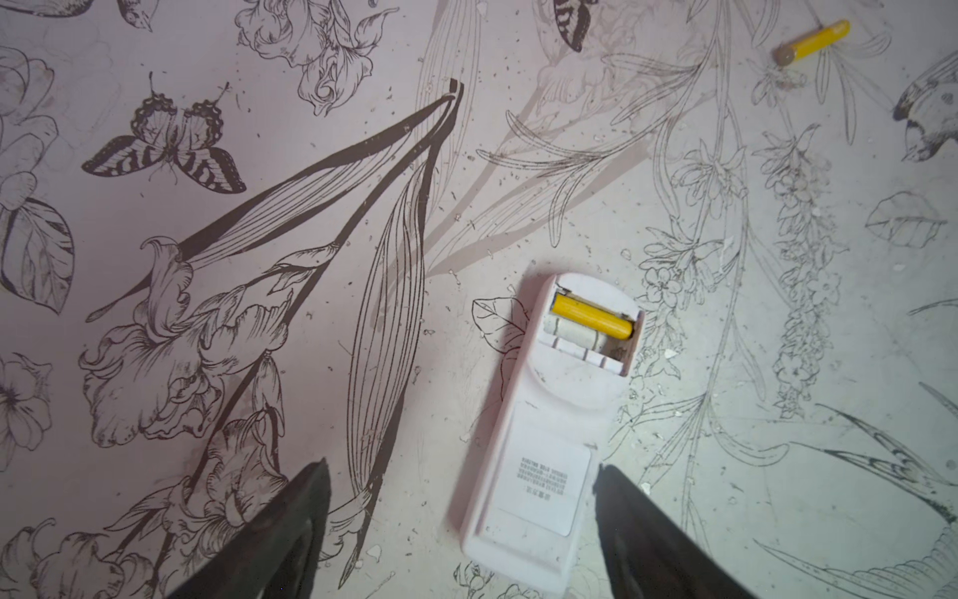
Input: In this photo, which edge of the remote control faces toward the loose yellow battery located at column 812, row 41: left or right?
Output: right
Input: Suppose someone exchanges the positions of the remote control and the loose yellow battery located at column 812, row 41; where would the remote control sit relative to the loose yellow battery located at column 812, row 41 in the photo, left or right?
Output: right
